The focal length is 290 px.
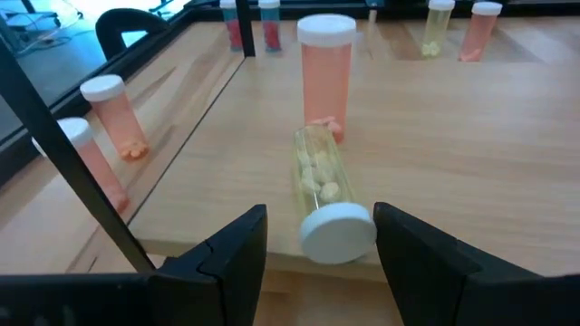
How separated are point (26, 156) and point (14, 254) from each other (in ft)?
0.313

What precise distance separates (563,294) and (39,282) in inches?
2.63

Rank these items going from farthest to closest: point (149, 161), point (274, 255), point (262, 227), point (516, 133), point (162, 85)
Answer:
point (162, 85)
point (149, 161)
point (516, 133)
point (274, 255)
point (262, 227)

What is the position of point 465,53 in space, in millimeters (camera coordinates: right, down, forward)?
(198, -129, 334)

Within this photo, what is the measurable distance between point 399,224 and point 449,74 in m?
0.181

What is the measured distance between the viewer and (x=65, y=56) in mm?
2226

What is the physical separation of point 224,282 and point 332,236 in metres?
0.046

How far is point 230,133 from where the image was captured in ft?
0.569

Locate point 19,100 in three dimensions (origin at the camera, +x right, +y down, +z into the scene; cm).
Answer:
(-7.4, -1.8, 7.9)

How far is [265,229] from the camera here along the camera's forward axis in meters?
0.097

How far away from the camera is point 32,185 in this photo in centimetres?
21.0

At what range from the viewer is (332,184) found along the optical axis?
0.114 meters

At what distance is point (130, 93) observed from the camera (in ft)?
1.028

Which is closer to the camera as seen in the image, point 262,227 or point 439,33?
point 262,227

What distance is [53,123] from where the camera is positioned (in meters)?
0.085

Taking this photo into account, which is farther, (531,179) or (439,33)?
(439,33)

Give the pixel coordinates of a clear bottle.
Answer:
(323, 193)

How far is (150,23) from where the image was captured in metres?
0.401

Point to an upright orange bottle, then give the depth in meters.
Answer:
(327,71), 0.135 meters
